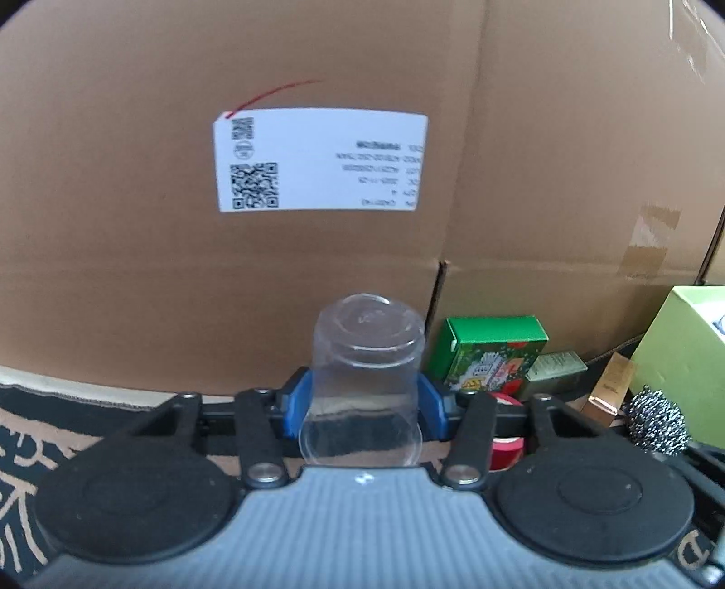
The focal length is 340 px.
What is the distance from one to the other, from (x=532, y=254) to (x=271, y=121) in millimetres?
143

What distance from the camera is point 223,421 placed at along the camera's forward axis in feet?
0.278

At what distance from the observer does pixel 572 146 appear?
13.3cm

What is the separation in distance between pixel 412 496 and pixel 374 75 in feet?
0.422

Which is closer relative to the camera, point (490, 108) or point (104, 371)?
point (490, 108)

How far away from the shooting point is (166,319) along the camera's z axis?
0.470ft

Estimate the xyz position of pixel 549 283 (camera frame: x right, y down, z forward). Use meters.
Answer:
(0.111, -0.008, 0.181)

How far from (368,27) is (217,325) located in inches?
5.66

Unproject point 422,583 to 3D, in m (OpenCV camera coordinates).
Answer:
(0.009, 0.043, 0.036)

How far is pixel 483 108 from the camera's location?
0.118 metres

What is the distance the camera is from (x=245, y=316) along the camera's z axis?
15.1 cm

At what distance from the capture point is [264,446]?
0.232 feet

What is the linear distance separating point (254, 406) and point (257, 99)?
103mm

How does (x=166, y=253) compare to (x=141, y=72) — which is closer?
(x=141, y=72)

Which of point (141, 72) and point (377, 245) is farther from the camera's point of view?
point (377, 245)

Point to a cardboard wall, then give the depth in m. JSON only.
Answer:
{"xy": [317, 248], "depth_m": 0.140}

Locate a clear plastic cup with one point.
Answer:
[364, 380]

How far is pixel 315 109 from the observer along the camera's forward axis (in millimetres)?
108

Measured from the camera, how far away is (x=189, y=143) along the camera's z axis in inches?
4.12
